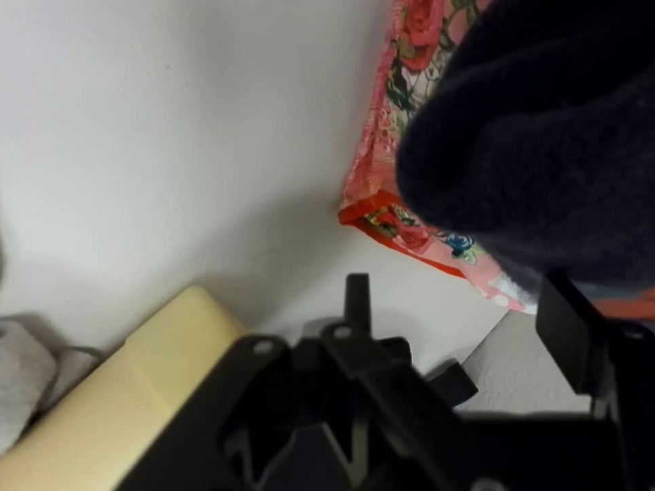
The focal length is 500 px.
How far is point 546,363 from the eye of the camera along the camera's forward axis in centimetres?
50.7

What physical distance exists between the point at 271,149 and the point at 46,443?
189mm

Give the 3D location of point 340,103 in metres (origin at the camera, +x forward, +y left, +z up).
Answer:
(0.280, -0.007, 0.079)

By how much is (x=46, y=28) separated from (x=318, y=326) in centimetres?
26.6

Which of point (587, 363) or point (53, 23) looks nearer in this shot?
point (587, 363)

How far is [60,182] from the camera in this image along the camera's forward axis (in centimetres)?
24.3

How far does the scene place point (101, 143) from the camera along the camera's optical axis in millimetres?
239

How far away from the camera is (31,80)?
21.2cm

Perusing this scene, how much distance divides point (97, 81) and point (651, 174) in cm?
21.3

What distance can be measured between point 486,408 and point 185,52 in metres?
0.47

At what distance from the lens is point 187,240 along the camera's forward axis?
0.964ft

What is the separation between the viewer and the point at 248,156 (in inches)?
10.87

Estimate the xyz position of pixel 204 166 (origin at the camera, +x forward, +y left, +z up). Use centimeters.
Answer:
(27.0, 6.5, 4.2)

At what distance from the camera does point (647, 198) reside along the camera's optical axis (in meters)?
0.12

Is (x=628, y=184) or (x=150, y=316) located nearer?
(x=628, y=184)

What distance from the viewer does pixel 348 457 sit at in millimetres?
111

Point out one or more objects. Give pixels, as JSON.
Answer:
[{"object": "floral bag", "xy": [403, 221]}]
